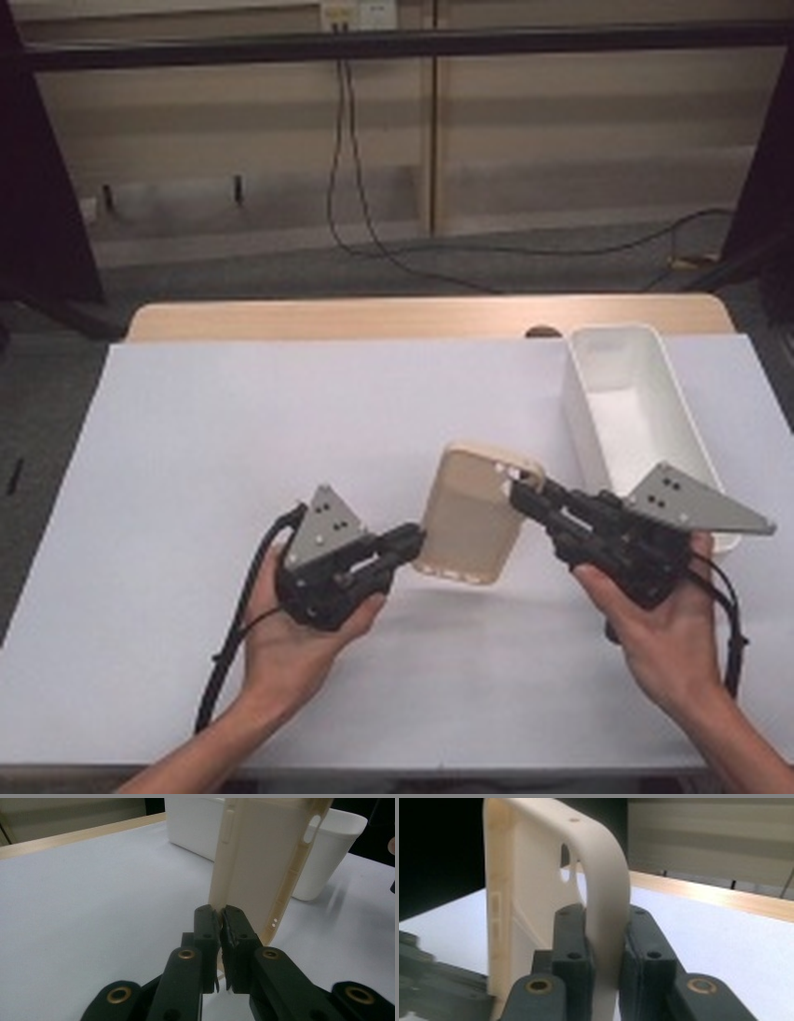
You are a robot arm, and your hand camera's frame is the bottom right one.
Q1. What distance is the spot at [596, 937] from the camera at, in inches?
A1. It's roughly 3.5 inches from the lens.

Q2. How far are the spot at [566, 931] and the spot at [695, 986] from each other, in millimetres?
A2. 34 millimetres

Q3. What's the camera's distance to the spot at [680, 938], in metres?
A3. I'd estimate 0.380 metres.

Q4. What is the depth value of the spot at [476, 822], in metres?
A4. Around 1.443 metres.

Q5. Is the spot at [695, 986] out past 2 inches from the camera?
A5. Yes

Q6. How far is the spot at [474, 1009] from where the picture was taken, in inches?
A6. 6.8 inches from the camera.

